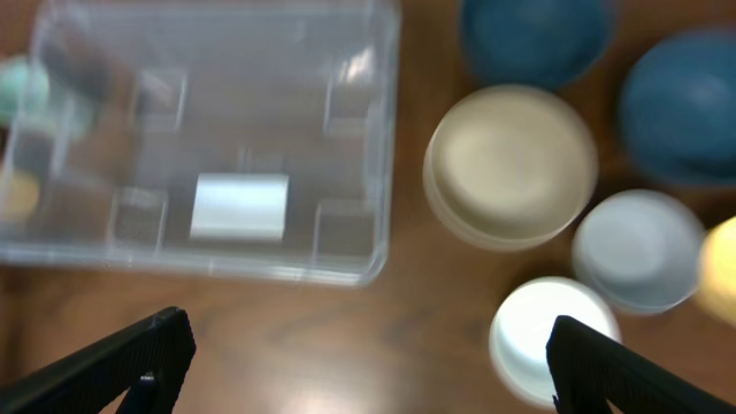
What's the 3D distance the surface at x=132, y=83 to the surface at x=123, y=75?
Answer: ~0.9 in
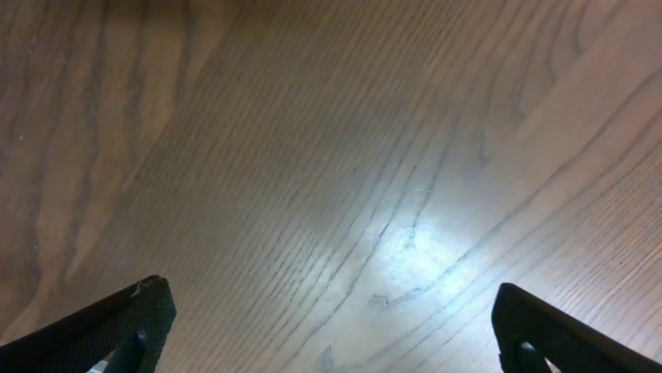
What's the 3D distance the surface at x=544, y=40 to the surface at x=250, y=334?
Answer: ~10.8 in
